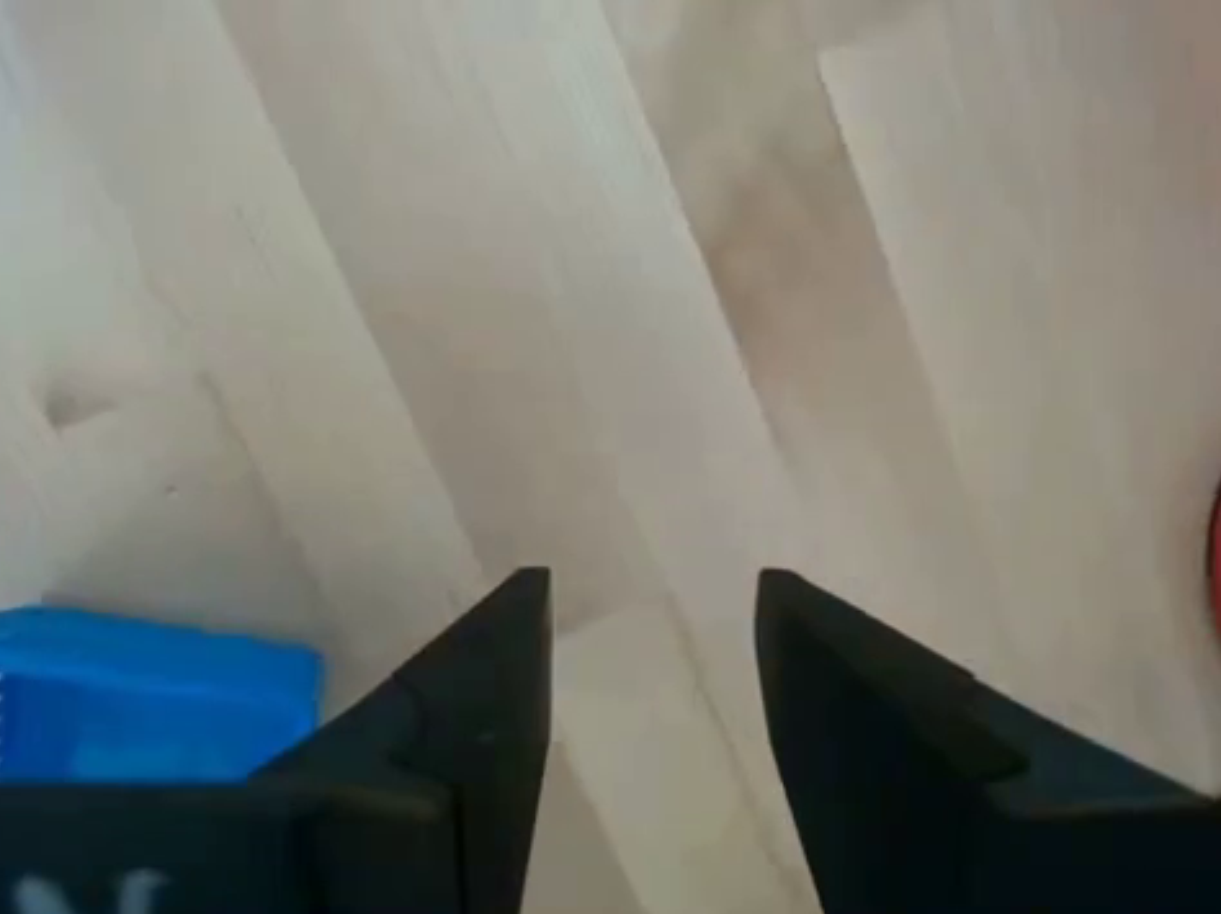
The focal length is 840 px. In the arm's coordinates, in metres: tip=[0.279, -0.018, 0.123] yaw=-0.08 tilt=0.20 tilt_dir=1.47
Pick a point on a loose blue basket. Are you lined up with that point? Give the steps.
Loose blue basket: pixel (60, 701)
Spot straight below the gripper: (609, 459)
Gap right in the picture ≈ -0.160 m
Gap up in the picture ≈ -0.071 m
Picture right, in the arm's axes = (cos(yaw), sin(yaw)) = (cos(-0.08), sin(-0.08)) = (0.997, -0.080)
Picture up, in the arm's axes = (-sin(yaw), cos(yaw)) = (0.080, 0.997)
Move = gap right · picture right + gap up · picture up = -0.160 · (0.997, -0.080) + (-0.071) · (0.080, 0.997) = (-0.165, -0.058) m
New position = tip + move = (0.279, -0.018) + (-0.165, -0.058) = (0.114, -0.076) m
Distance to move = √((-0.165)² + (-0.058)²) = 0.175 m
Lined up (within 0.02 m)? 0.175 ≥ 0.02, so no
